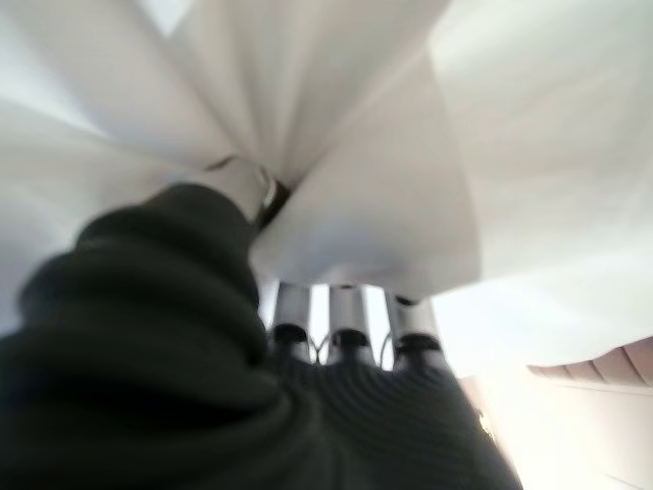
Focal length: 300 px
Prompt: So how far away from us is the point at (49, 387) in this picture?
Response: 4.2 cm.

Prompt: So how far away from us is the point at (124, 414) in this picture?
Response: 4.5 cm.

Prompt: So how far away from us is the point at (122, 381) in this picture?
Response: 4.4 cm.

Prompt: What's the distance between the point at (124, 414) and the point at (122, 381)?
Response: Straight line: 0.5 cm.

